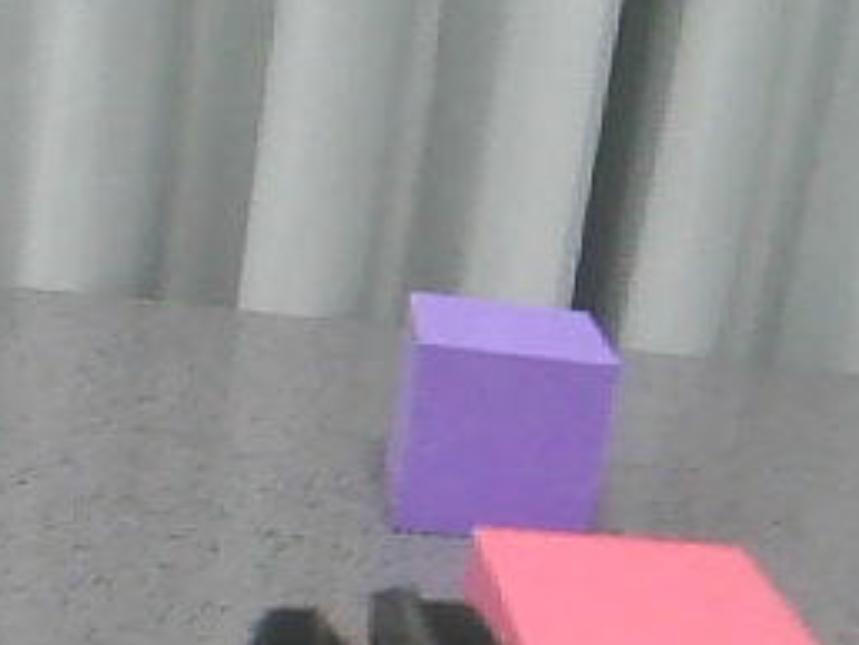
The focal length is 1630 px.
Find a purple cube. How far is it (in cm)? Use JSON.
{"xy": [509, 382], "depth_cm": 48.7}
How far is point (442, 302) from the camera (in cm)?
53.1
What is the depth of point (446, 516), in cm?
49.9
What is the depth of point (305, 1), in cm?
68.5
